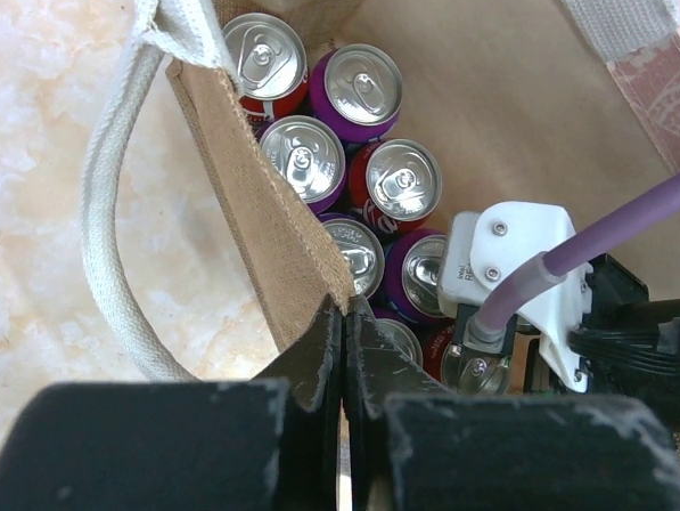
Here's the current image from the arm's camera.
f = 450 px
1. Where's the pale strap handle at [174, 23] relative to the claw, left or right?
Should be left.
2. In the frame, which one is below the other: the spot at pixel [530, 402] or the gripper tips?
In the frame, the spot at pixel [530, 402] is below the gripper tips.
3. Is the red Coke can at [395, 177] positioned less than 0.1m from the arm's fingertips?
No.
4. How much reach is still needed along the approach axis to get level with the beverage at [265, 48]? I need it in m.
0.179m from the fingertips.
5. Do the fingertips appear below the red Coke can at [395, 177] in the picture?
Yes.
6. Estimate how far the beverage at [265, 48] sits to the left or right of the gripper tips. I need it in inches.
About 1.9in to the left.
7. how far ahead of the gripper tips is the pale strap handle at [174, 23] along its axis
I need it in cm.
4.5cm or so.
